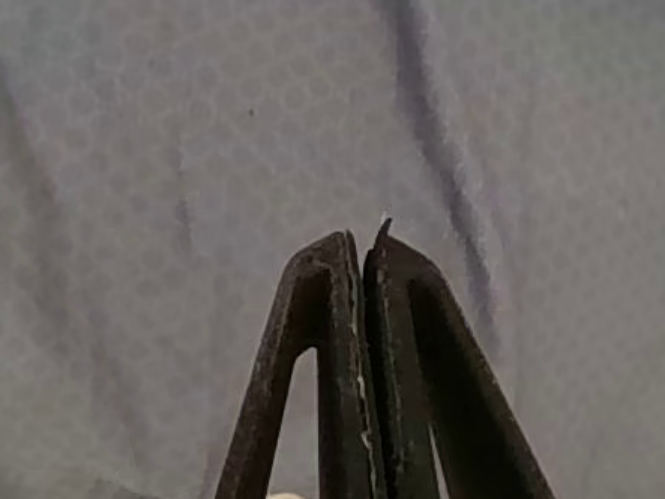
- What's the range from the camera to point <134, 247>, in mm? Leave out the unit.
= 247
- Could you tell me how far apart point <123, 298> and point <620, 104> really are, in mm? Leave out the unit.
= 174
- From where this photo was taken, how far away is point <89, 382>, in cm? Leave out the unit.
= 24.7
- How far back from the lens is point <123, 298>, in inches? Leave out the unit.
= 9.8
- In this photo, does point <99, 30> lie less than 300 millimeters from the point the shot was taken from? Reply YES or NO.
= YES
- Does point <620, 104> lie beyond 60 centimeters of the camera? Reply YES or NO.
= NO
